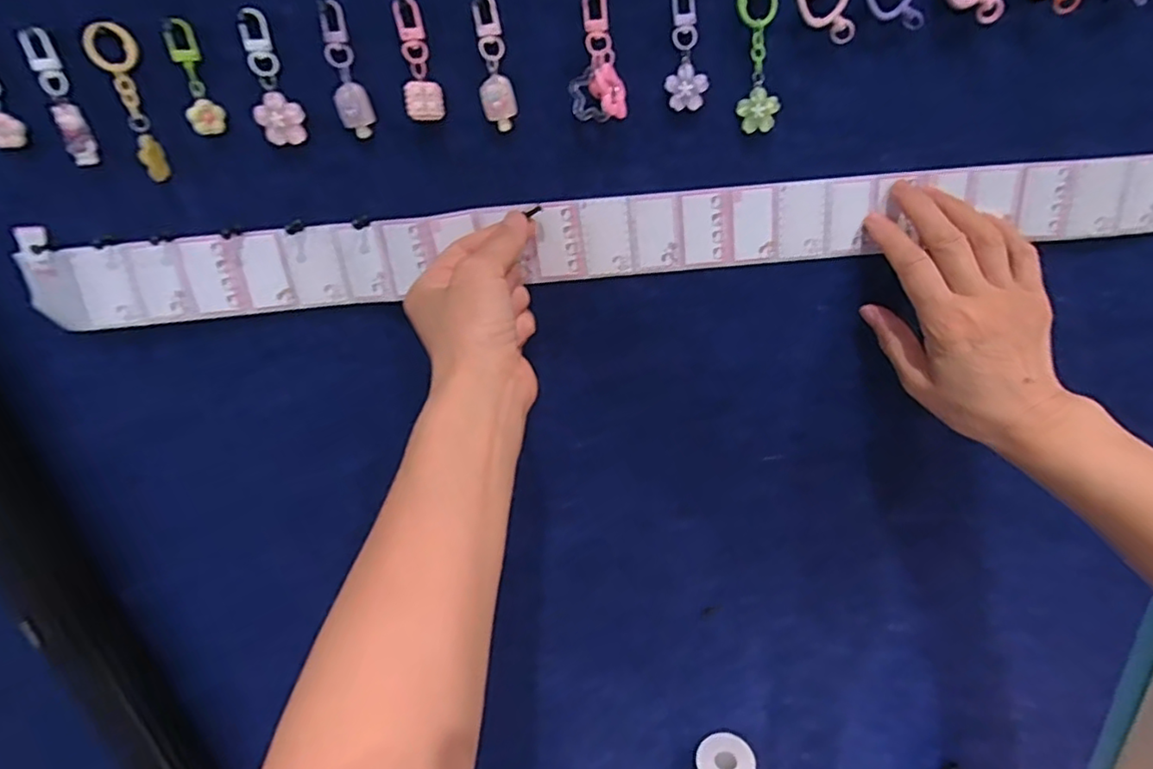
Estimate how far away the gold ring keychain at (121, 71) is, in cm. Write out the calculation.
Edge pixels: (93, 21), (171, 177)
Physical size ≈ 9.8 cm
Size in the image = √((171 - 93)² + (177 - 21)²) = 174 px
Focal length ≈ 600 px
Depth = focal length × physical size / size in the image = 600 × 9.8 / 174 = 33.8 cm
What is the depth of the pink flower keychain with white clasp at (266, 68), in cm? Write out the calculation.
Edge pixels: (240, 9), (296, 147)
Physical size ≈ 8.4 cm
Size in the image = √((296 - 240)² + (147 - 9)²) = 149 px
Depth = focal length × physical size / size in the image = 600 × 8.4 / 149 = 33.8 cm
